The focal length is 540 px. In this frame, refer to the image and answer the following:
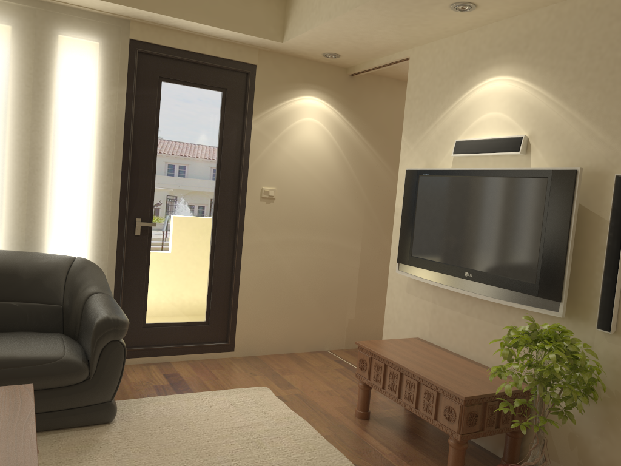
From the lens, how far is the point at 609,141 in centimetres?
265

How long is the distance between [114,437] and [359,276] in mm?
2753

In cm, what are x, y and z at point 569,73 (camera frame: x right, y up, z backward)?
(138, 85, -287)

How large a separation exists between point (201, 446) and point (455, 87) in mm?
2751

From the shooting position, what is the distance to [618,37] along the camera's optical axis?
2.64 metres

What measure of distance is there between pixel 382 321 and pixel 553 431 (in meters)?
2.54

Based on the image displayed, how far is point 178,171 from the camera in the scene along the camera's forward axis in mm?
4280

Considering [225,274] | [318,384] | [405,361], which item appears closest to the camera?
[405,361]

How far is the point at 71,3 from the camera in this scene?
12.1 ft

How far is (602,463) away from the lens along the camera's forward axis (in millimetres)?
2619

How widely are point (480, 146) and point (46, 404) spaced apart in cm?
294

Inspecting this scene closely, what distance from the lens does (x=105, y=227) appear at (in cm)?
399

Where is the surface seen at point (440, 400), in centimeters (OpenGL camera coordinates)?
(70, -90, -288)

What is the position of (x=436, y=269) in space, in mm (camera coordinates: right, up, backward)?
(831, -241, -3535)

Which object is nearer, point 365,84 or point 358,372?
point 358,372

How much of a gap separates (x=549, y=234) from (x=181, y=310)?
2.88 m

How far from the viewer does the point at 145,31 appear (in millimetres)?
3984

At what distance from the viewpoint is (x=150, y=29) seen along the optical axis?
3999 mm

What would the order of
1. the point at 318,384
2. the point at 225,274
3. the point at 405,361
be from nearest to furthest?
1. the point at 405,361
2. the point at 318,384
3. the point at 225,274

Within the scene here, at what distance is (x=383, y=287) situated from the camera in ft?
17.4

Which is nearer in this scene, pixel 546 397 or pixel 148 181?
pixel 546 397

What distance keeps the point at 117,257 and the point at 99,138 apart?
0.89m

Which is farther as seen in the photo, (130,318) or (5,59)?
(130,318)
